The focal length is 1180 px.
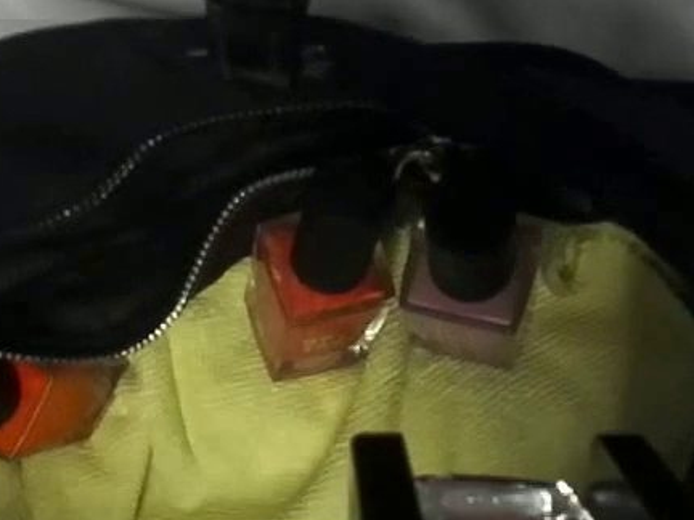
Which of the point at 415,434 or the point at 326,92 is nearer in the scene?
the point at 326,92

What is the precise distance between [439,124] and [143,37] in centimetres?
5.4

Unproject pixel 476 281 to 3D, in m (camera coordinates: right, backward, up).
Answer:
(0.027, -0.246, -0.005)

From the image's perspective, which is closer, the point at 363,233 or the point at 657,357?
the point at 363,233

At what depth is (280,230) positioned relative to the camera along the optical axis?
256mm

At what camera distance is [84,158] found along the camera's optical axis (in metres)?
0.229

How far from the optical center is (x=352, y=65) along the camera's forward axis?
20.6 centimetres

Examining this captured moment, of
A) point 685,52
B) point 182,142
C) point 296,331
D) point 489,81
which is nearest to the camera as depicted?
point 489,81

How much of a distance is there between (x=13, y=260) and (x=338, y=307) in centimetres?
7.1

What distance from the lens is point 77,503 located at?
0.304 m

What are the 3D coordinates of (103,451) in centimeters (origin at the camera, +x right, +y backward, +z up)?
(-6.4, -30.2, -5.0)

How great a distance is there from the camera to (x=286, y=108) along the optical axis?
8.66 inches

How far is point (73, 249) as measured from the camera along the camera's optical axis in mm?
248

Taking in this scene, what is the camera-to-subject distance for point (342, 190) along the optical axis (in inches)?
9.39

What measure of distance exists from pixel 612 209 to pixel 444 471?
0.308 ft

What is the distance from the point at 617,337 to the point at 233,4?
5.20 inches

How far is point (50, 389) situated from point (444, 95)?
0.115 metres

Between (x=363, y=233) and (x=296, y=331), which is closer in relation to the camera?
(x=363, y=233)

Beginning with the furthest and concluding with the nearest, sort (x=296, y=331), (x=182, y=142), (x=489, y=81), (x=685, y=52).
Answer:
(x=685, y=52) > (x=296, y=331) > (x=182, y=142) > (x=489, y=81)

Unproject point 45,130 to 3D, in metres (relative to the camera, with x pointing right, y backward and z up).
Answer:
(-0.057, -0.221, 0.024)

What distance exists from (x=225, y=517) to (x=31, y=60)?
14.6 cm

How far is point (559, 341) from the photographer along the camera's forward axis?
278 mm

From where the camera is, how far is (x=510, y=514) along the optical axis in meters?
0.156
